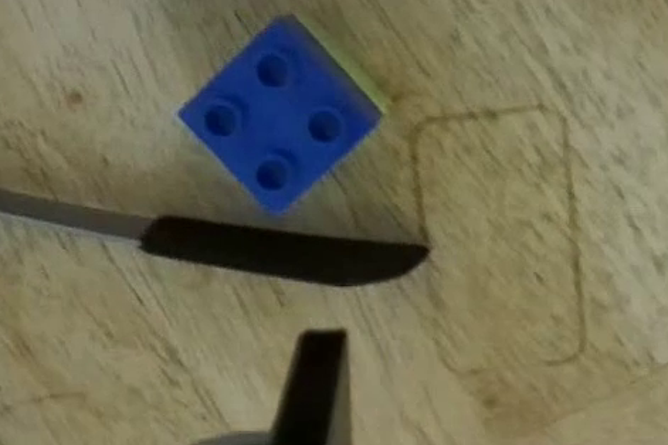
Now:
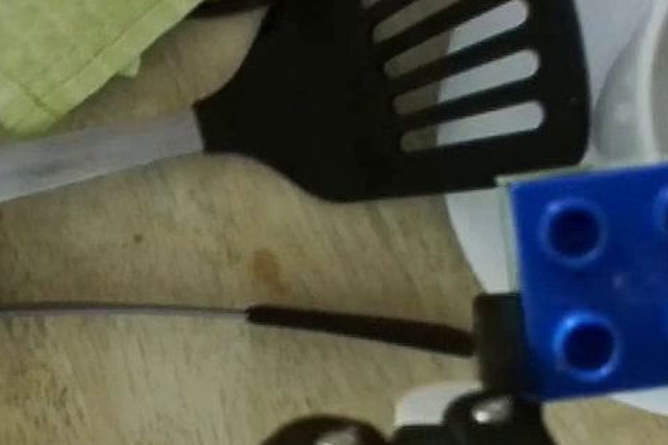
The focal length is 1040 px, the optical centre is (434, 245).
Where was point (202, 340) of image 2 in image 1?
out of view
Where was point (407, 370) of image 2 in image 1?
out of view
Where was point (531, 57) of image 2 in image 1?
out of view
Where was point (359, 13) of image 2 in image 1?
out of view
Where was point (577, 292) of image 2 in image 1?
moved
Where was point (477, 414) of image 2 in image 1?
on the gripper
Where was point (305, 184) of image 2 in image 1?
out of view
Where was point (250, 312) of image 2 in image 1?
out of view
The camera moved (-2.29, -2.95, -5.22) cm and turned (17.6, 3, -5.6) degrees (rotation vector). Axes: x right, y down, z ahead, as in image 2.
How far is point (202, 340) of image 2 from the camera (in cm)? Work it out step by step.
Same point in image 1: out of view, so can't triangulate
Depth by eye ≈ 31.7 cm
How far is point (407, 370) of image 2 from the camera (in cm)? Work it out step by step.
Same point in image 1: out of view, so can't triangulate
Depth by eye ≈ 31.7 cm
